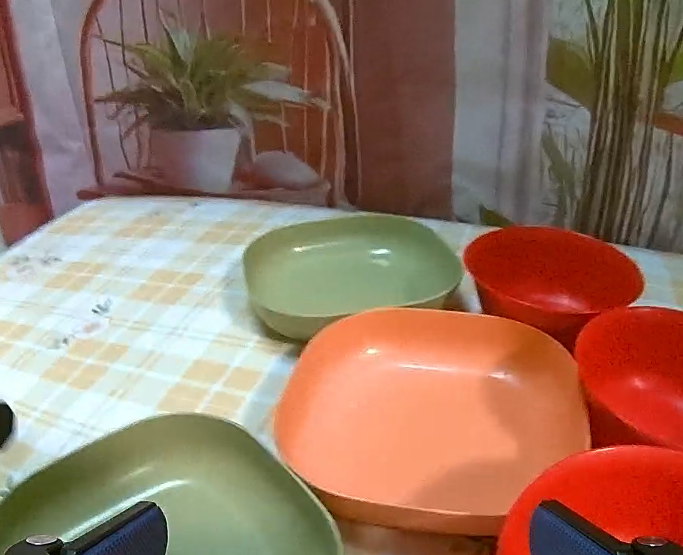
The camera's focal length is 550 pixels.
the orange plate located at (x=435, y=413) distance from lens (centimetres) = 29
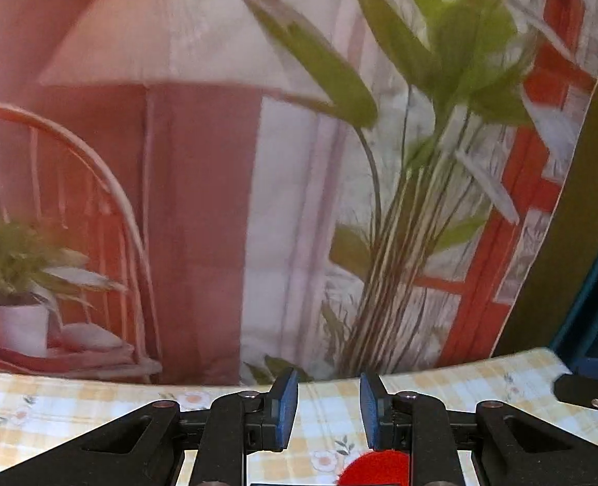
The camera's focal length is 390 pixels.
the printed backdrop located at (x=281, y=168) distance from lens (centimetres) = 38
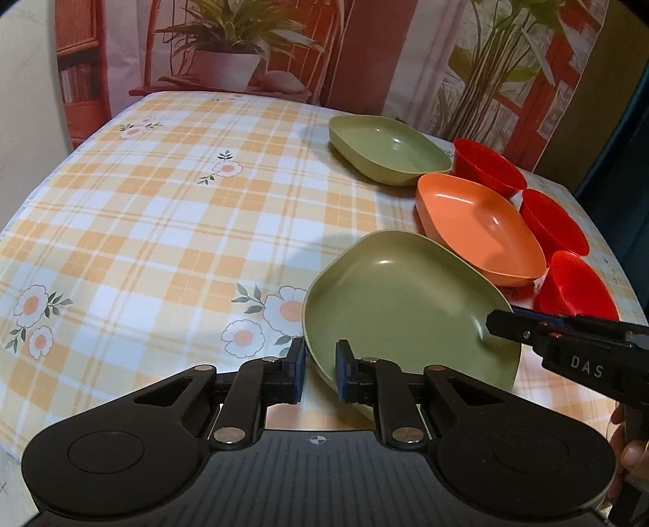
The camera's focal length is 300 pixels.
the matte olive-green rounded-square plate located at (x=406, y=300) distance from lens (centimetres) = 22
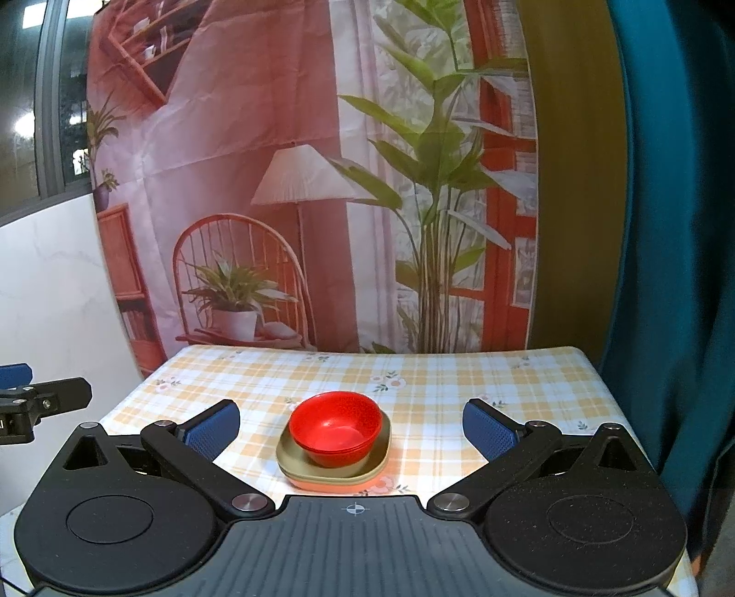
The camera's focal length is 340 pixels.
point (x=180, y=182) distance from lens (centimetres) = 75
